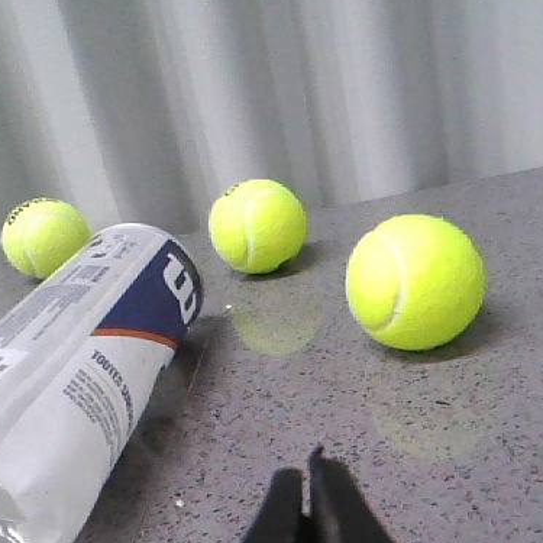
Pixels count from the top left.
From the fingertips, the distance to the tennis can comes to 16.6 cm.
To grasp the ball, the jaws have to slide right.
The gripper's remaining advance to be level with the ball is 20.2 cm.
